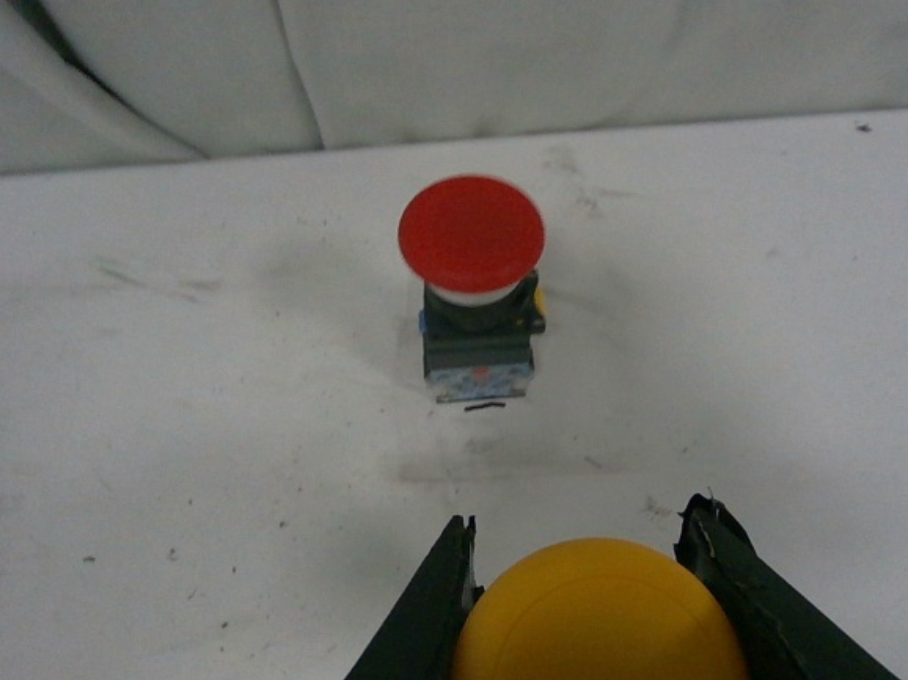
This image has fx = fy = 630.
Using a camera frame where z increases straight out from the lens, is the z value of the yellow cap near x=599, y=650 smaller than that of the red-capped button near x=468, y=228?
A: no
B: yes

B

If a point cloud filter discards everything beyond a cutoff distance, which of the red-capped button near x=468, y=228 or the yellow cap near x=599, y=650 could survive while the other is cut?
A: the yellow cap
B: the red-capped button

A

